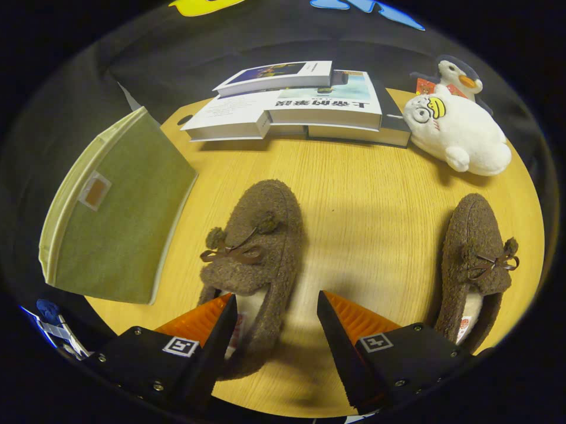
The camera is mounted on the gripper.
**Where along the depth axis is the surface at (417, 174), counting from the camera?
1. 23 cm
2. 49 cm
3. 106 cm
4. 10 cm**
1. 23 cm

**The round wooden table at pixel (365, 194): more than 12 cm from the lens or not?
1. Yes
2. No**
1. Yes

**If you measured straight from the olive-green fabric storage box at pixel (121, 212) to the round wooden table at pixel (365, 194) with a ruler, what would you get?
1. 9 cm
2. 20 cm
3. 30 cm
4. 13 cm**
3. 30 cm

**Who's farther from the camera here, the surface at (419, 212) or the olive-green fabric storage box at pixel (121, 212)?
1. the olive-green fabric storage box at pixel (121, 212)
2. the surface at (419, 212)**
2. the surface at (419, 212)

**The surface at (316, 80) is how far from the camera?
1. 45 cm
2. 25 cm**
2. 25 cm

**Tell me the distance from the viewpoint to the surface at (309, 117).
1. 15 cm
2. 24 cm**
2. 24 cm

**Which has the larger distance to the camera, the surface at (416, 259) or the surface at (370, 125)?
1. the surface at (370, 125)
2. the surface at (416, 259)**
1. the surface at (370, 125)

